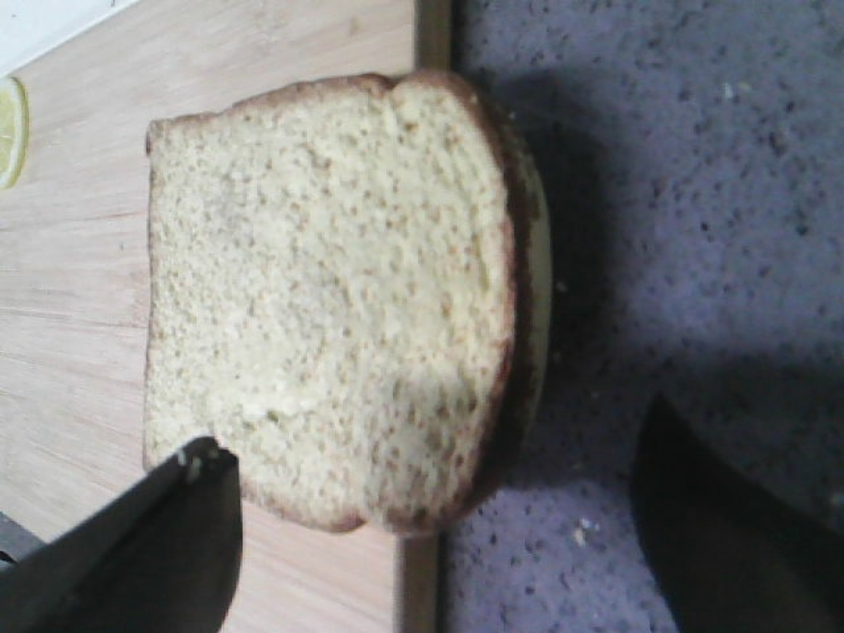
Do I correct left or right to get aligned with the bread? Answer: Left
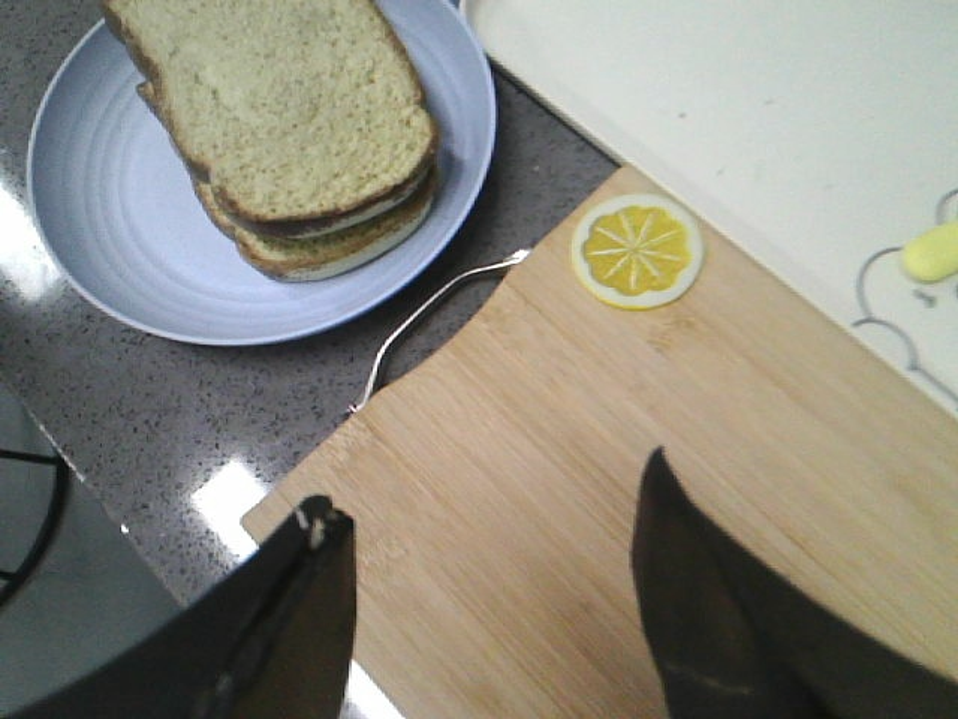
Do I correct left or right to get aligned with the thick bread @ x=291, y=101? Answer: Left
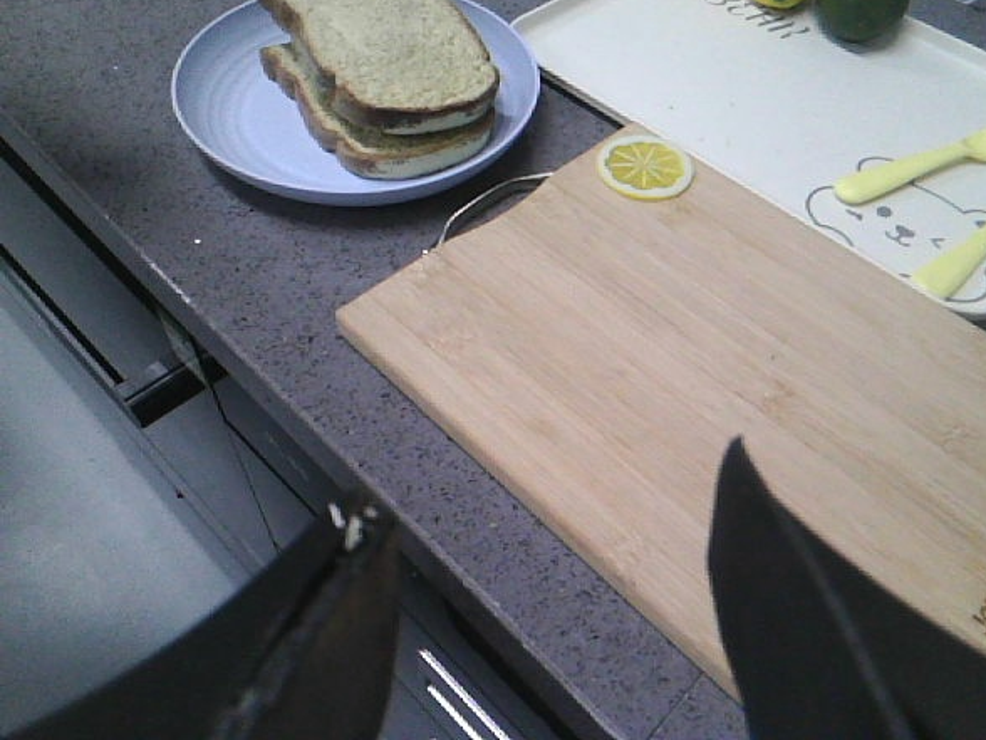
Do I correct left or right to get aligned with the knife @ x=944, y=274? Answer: Right
